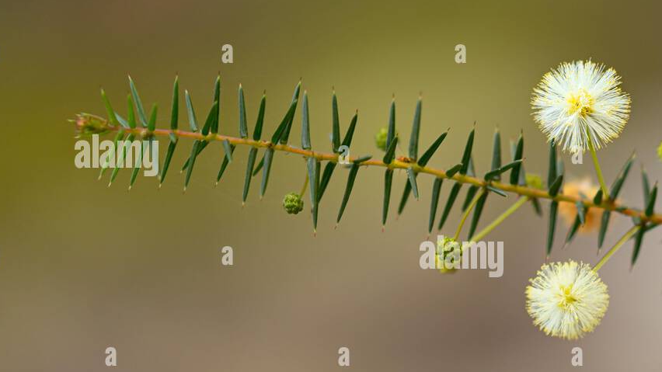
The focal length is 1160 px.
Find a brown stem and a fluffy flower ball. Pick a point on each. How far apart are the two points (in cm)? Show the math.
Brown stem: at (546, 196), depth ≈ 13.5 cm
Fluffy flower ball: at (581, 106), depth ≈ 14.0 cm
Difference across the image ≈ 1.2 cm
Depth difference = 14.0 − 13.5 = 0.5 cm
Total distance = √(difference across the image² + depth difference²) = √(1.2² + 0.5²) = 1.3 cm
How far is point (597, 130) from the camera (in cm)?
14.0
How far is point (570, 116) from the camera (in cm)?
14.0
